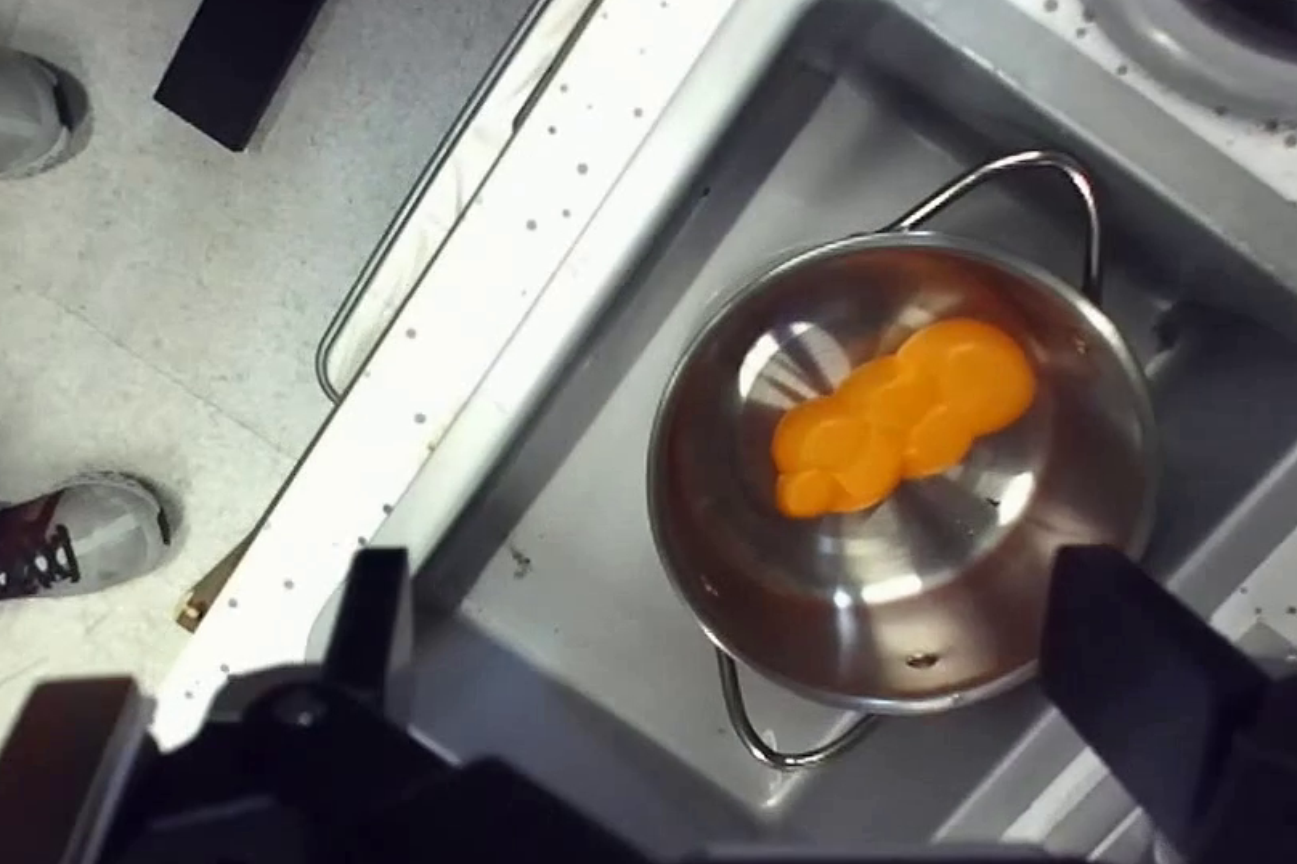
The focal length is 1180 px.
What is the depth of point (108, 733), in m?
0.11
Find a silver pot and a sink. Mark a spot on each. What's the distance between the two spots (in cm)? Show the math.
Silver pot: pixel (875, 630), depth ≈ 34.4 cm
Sink: pixel (554, 583), depth ≈ 39.2 cm
Gap in the image plane ≈ 9.4 cm
Depth gap = 39.2 − 34.4 = 4.8 cm
Distance = √(gap in the image plane² + depth gap²) = √(9.4² + 4.8²) = 10.6 cm
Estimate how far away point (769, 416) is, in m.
0.34
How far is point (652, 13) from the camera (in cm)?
28.8
